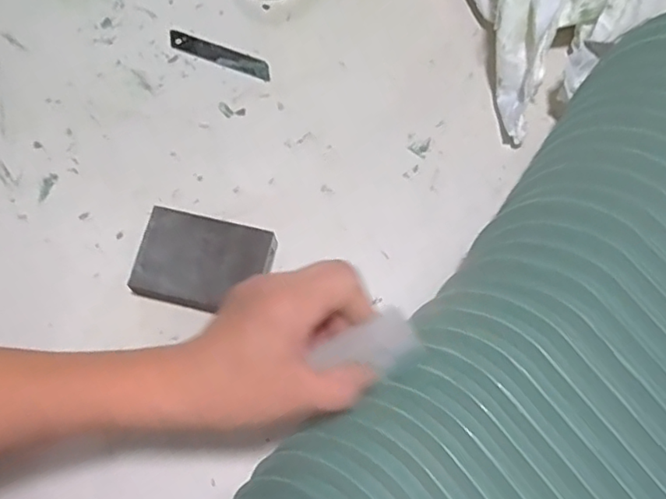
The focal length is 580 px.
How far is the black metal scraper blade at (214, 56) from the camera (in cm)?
50.9
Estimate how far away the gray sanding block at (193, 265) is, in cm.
45.1
